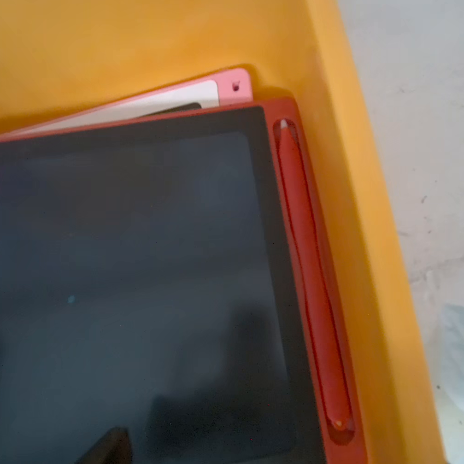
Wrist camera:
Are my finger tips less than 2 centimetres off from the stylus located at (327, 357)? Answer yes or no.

No.

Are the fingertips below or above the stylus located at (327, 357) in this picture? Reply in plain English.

In the picture, the fingertips are below the stylus located at (327, 357).

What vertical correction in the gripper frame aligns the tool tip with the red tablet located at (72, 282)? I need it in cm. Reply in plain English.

In the gripper frame, the vertical correction needed to align with the red tablet located at (72, 282) is 2.8 centimetres up.

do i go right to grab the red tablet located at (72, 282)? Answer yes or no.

No.

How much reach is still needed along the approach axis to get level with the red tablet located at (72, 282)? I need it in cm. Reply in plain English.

Counting only the direction the gripper points, the red tablet located at (72, 282) is ahead of the jaw tips by 4.1 centimetres.

